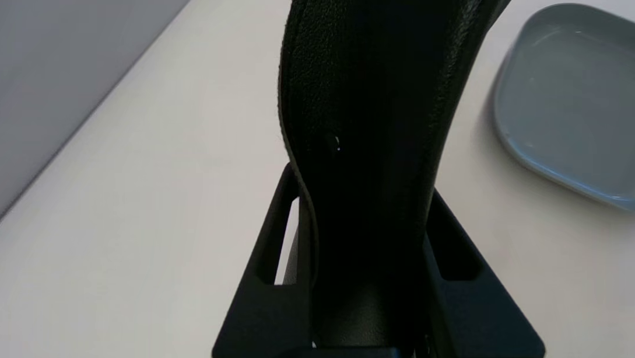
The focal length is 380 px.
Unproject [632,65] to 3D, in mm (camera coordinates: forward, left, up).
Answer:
(269, -232, 83)

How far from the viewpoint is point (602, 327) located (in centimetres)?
21.8

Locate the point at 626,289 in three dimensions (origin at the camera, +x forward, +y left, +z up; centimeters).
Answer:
(22.4, -19.1, -6.8)

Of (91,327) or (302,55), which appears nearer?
(302,55)

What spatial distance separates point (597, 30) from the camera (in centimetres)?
27.3

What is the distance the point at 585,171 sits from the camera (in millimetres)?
244

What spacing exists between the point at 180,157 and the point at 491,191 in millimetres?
207

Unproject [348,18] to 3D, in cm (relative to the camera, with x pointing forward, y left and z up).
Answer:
(6.7, -0.6, 2.9)

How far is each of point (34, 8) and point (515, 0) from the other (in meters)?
0.32

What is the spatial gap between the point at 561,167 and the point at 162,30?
0.30 meters

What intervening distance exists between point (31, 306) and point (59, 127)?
0.362ft

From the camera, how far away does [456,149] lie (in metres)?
0.25

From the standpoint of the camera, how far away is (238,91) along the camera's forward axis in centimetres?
26.8

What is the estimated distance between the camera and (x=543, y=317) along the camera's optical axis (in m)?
0.22

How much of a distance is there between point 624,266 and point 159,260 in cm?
29.0

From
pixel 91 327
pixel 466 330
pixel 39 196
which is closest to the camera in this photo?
pixel 466 330

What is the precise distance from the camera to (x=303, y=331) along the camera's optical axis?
0.07 metres

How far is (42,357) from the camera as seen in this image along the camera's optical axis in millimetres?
217

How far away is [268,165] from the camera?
251 mm

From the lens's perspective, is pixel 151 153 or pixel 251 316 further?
pixel 151 153

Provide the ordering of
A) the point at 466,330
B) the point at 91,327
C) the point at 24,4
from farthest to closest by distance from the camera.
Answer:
1. the point at 91,327
2. the point at 24,4
3. the point at 466,330

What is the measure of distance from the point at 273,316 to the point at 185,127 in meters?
0.21
